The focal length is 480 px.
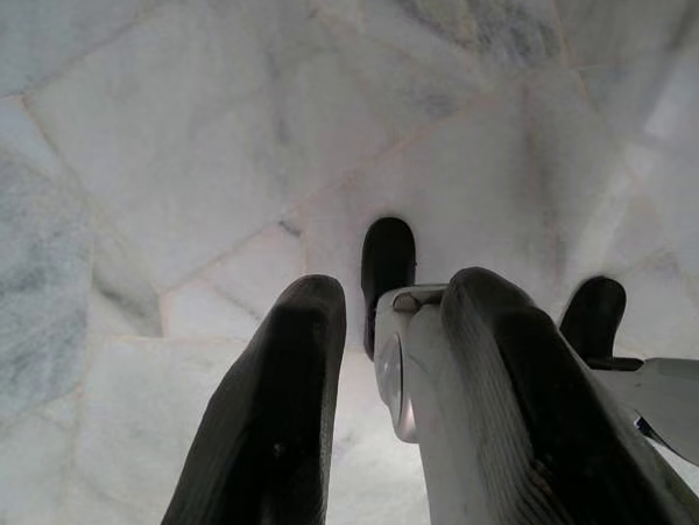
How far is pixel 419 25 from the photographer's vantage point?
0.63 metres

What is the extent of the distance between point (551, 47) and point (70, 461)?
0.89 metres

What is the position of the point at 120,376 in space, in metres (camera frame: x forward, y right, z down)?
(0.682, -0.324, 0.161)

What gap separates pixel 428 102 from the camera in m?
0.64

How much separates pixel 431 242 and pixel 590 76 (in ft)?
1.02

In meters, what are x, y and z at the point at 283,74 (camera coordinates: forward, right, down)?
(0.637, -0.088, -0.252)

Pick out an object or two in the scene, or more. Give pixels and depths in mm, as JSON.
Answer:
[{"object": "marble floor", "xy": [159, 131], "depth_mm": 644}]

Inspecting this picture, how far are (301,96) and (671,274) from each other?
0.58m

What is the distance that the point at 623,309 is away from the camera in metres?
0.66

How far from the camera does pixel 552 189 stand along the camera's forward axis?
652mm

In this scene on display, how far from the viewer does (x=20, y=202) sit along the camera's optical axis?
65.7 centimetres

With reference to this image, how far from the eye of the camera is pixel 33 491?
702 millimetres

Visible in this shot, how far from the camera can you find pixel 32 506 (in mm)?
705

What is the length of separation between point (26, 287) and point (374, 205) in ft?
1.63

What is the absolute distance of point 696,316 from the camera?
0.68 m
